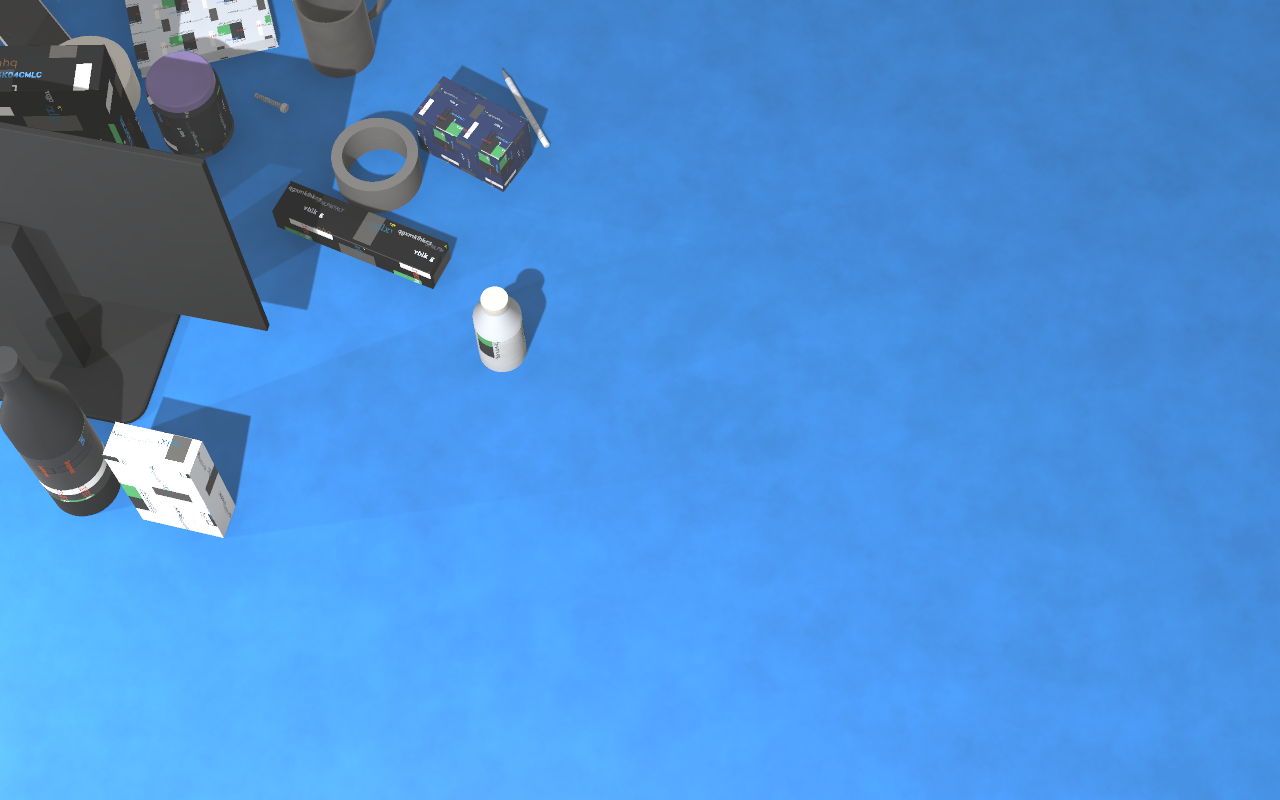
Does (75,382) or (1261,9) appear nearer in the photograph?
(75,382)

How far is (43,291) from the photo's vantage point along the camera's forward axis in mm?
2043

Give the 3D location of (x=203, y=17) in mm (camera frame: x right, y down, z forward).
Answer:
(-536, -469, 2388)

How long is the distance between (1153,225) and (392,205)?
2.912 feet

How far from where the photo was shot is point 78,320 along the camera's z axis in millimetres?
2217

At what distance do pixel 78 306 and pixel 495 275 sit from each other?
0.477 m

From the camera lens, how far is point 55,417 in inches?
76.70

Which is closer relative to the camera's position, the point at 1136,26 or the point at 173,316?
the point at 173,316

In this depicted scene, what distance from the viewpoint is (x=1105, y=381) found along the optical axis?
7.143 feet

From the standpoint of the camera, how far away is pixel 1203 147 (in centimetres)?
231.0

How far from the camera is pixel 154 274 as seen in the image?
199.4 centimetres

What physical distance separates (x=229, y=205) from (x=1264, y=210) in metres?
1.213

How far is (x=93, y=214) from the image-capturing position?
1903 mm

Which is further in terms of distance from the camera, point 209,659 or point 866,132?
point 866,132

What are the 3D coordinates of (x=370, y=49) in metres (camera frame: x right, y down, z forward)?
(-0.328, -0.426, 2.365)

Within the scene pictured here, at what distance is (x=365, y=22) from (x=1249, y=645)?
1.231 meters

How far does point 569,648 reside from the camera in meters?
2.049
